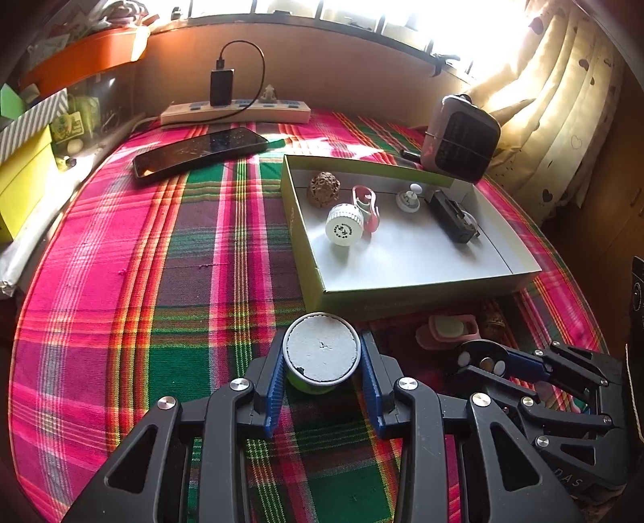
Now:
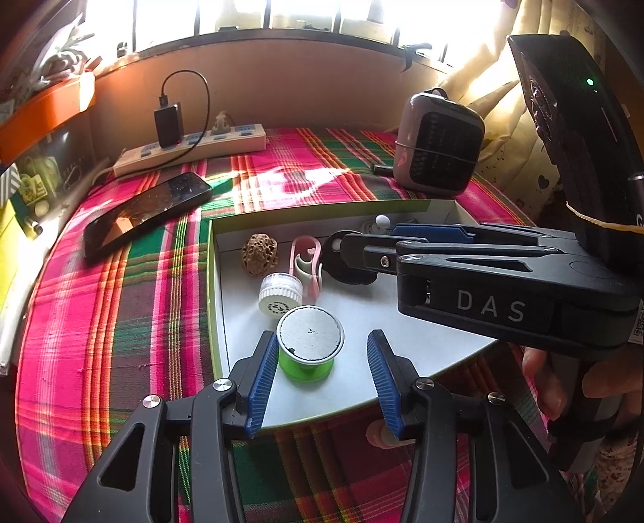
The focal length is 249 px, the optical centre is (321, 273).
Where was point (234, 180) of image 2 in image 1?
[285, 140]
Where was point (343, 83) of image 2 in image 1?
[378, 79]
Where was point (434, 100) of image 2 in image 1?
[462, 102]
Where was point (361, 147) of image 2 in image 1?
[390, 136]
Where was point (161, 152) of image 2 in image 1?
[211, 109]
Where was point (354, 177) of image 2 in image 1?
[388, 156]
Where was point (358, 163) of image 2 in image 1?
[389, 148]
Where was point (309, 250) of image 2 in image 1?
[366, 196]
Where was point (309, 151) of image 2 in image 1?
[346, 131]
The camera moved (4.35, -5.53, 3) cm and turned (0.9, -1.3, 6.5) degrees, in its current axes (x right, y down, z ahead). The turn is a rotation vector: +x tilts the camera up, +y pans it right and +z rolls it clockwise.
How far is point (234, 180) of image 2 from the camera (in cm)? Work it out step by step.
Same point in image 1: (285, 140)
Lens distortion: too large to triangulate
Estimated depth ≈ 27.1 cm
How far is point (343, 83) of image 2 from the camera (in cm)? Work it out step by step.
Same point in image 1: (378, 79)
Lens distortion: too large to triangulate
Estimated depth ≈ 40.6 cm
